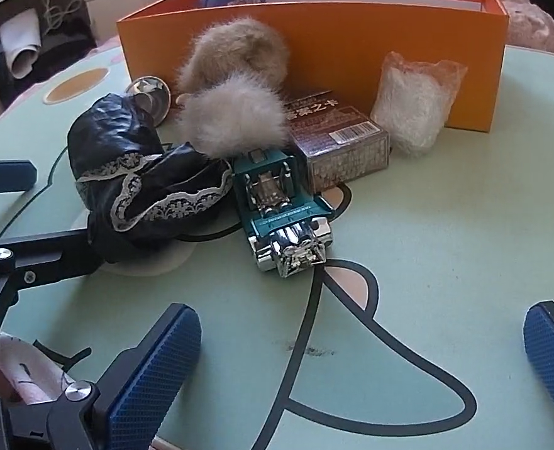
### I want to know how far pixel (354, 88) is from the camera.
Close to 194 mm.

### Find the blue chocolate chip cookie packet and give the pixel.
I can't spot any blue chocolate chip cookie packet.

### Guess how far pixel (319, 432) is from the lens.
Looks like 95 mm.

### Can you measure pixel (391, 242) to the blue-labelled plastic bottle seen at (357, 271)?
I can't tell, because I don't see any blue-labelled plastic bottle.

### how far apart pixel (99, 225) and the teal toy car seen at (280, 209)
Best guess: 70 mm.

